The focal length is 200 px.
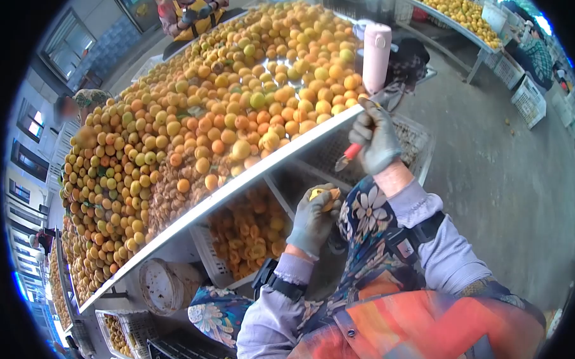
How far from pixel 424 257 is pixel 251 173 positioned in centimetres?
38.8

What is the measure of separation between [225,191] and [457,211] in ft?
3.300

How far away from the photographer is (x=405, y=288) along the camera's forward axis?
0.313 meters

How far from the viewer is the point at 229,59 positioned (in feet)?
2.062

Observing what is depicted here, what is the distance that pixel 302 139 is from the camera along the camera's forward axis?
430 mm

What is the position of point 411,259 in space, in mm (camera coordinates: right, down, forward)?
(202, 132, 254)

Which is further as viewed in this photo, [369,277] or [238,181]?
[238,181]

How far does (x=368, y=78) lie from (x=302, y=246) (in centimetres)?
43.8

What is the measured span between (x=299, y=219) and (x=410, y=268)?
27.2cm

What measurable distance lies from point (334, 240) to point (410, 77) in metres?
0.576

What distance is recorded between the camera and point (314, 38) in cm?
59.5

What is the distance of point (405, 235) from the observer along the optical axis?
0.254 meters

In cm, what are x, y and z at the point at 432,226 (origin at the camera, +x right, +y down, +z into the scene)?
(22.0, 7.0, 23.0)

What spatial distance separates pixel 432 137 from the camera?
1.785 feet

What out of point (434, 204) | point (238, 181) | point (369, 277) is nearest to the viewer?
point (434, 204)

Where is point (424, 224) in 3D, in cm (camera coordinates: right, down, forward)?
(20.9, 6.8, 23.9)

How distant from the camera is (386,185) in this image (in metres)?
0.281

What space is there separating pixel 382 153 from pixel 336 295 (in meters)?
0.328

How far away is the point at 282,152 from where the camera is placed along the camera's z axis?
43.2cm

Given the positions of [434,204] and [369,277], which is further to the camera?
[369,277]

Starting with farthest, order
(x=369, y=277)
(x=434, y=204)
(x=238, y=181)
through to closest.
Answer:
(x=238, y=181) > (x=369, y=277) > (x=434, y=204)

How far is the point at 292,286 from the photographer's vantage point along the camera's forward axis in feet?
0.947
